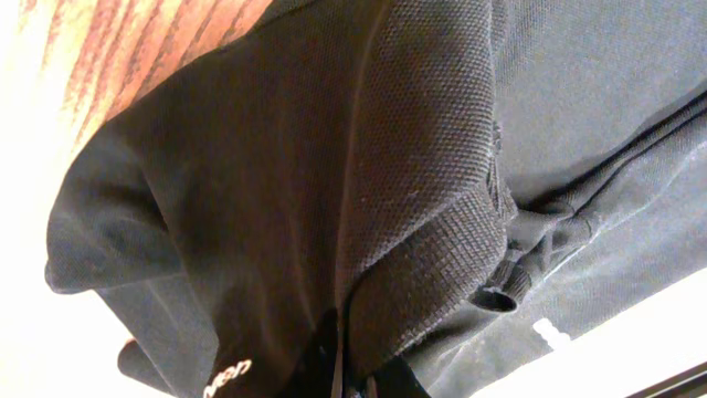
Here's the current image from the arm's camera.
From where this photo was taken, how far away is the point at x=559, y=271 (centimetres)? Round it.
The point at x=559, y=271 sits about 19 centimetres away.
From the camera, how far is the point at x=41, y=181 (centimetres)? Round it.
I'd estimate 14 centimetres.
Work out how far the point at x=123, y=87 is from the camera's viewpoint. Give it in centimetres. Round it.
The depth is 13 centimetres.
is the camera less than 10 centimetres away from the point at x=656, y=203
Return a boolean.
False
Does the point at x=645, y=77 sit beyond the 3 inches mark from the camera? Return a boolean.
True
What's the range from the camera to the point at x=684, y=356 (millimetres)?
The point at x=684, y=356 sits about 282 millimetres away.
